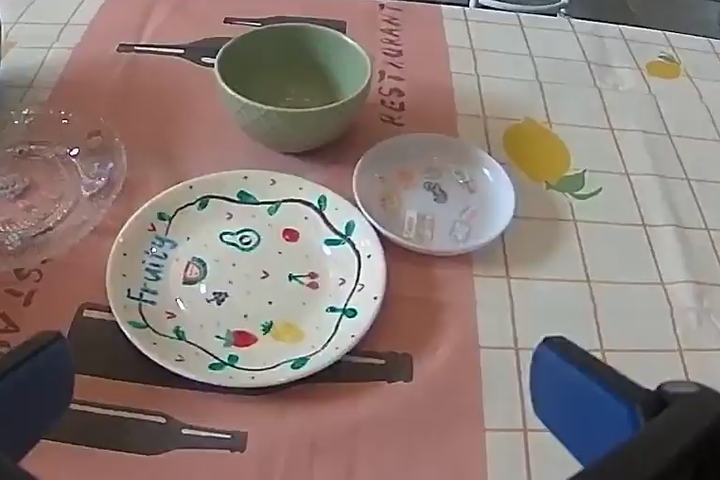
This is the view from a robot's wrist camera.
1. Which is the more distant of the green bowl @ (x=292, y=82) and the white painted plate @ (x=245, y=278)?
green bowl
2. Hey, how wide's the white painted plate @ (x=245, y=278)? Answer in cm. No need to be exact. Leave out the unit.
15
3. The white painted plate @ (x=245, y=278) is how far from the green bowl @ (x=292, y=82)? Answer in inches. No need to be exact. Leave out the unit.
6
